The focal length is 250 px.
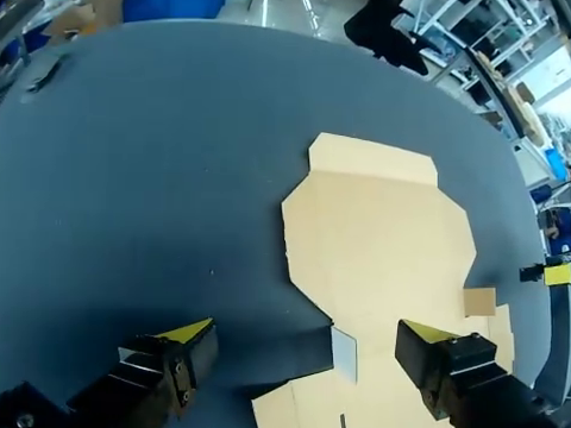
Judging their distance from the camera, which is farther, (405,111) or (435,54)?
(435,54)

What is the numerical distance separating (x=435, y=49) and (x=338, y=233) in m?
1.463

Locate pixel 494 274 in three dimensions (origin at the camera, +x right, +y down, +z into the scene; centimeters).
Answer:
(32.7, 8.7, 28.4)

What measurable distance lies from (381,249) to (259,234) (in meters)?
0.119

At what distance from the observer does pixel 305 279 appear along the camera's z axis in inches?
7.58

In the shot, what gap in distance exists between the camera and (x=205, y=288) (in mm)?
174

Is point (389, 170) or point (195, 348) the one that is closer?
point (195, 348)

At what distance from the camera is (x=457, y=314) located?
9.22 inches

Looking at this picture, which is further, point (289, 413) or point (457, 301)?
point (457, 301)

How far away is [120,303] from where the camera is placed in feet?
0.491

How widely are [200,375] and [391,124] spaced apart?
349 millimetres

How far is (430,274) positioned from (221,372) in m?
0.232

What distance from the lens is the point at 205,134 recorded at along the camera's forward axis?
220mm

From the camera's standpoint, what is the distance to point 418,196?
0.275m

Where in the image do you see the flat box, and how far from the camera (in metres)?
(380,231), 0.238 metres

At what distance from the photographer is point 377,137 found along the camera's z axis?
0.289 m

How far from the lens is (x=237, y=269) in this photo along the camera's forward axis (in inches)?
7.32

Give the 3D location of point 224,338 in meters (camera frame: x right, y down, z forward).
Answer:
(-0.047, 0.090, 0.164)
